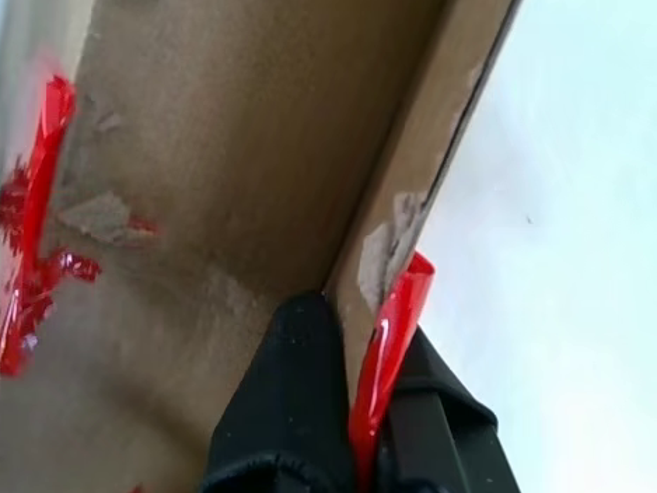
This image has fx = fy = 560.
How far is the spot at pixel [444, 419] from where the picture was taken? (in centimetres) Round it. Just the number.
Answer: 6
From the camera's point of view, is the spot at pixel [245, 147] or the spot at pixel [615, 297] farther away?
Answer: spot at pixel [615, 297]
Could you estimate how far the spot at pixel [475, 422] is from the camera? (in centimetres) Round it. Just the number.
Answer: 6
